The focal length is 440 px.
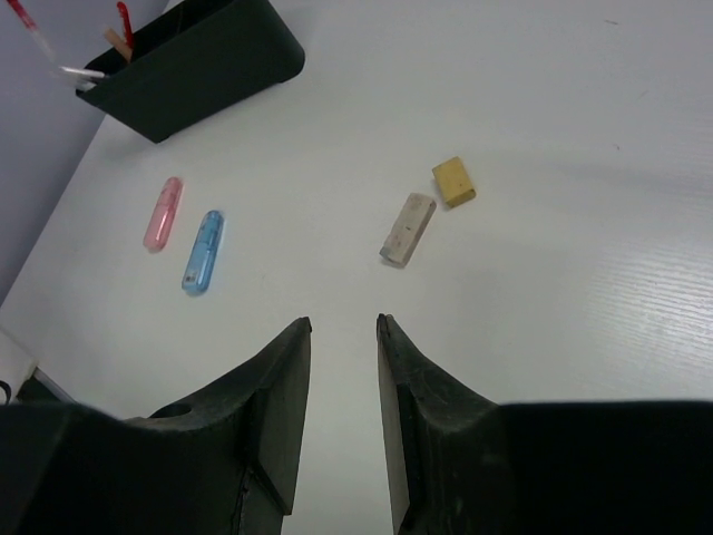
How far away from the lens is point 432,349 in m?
0.30

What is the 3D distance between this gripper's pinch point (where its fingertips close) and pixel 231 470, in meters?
0.09

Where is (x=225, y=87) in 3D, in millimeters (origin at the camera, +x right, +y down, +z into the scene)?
(-144, -198, 472)

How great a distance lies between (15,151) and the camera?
0.59m

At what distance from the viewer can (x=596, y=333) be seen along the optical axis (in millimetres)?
257

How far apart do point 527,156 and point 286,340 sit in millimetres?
261

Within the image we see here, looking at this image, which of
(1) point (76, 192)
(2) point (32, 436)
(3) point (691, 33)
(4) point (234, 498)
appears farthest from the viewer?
(1) point (76, 192)

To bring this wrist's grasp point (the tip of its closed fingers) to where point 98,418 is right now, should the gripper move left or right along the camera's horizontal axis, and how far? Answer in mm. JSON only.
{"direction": "left", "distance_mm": 17}

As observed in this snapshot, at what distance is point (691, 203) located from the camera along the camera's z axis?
0.26 m

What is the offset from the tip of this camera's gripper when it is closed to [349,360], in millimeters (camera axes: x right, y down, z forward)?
(-2, 47, 176)

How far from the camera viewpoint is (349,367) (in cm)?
32.3

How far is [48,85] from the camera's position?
1.959 feet

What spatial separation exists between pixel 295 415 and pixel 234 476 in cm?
5.4

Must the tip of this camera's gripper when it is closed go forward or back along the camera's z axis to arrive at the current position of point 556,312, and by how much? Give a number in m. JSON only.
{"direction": "forward", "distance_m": 0.122}

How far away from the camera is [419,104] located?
0.38 meters

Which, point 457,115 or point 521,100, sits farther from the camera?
point 457,115

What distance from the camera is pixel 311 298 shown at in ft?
1.18

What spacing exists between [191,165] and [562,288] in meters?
0.41

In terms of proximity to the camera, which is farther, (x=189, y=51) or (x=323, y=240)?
(x=189, y=51)

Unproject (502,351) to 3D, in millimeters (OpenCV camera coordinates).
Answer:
(91, 51, 278)

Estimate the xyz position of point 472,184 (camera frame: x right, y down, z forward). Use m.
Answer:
(0.085, -0.064, 0.327)

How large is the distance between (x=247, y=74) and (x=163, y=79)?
88 mm

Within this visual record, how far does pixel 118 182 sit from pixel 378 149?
0.38 metres

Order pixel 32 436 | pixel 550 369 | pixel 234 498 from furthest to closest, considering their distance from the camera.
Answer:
pixel 550 369, pixel 234 498, pixel 32 436

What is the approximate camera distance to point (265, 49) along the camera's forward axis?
0.43 meters

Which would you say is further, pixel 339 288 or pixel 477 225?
pixel 339 288

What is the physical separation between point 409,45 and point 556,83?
14.8 centimetres
